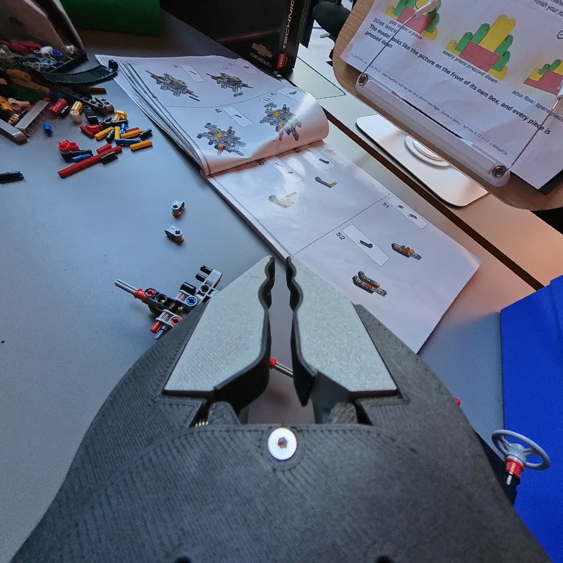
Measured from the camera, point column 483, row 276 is 11 in away.
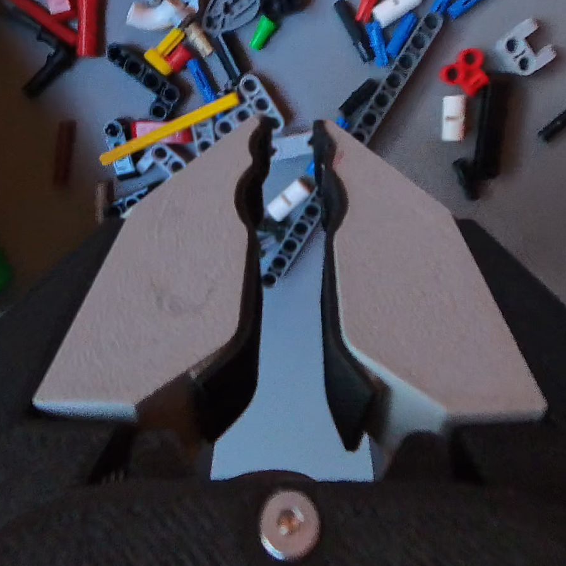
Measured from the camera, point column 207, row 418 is 3 in away.
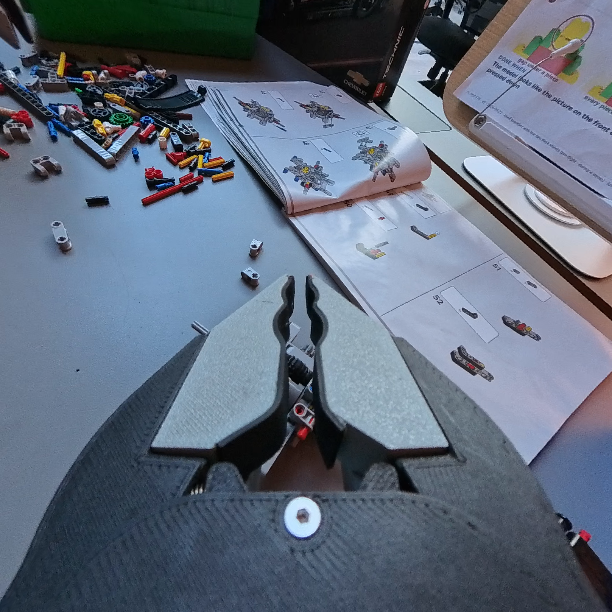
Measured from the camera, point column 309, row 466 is 7 in away.
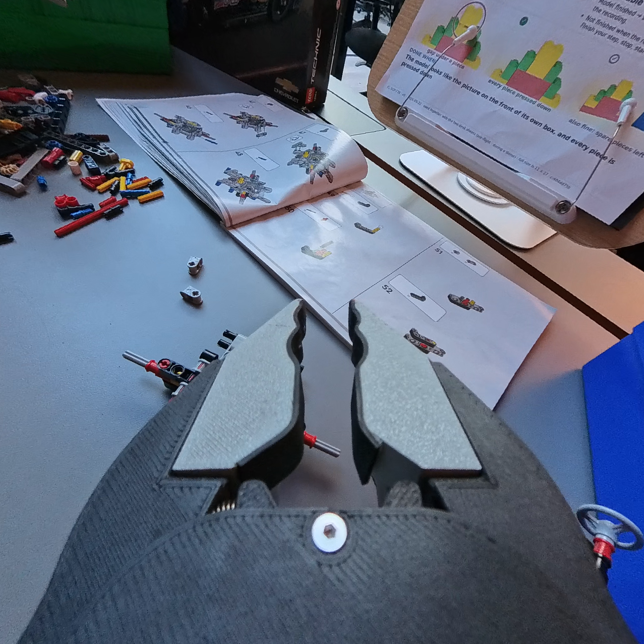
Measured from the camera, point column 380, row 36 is 79 in away.
